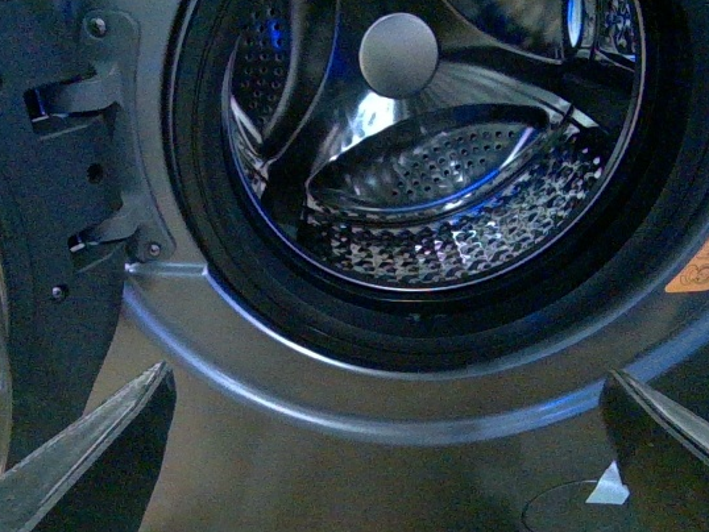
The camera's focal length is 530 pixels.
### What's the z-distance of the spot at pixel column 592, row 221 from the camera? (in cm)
47.1 cm

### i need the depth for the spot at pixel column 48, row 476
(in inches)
2.6 in

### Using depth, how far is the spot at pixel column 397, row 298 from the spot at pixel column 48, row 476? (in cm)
45.3 cm

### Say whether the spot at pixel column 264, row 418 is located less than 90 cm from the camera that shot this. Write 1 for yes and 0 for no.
1

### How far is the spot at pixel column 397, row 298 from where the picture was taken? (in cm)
51.1 cm

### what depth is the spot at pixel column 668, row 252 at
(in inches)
16.3 in

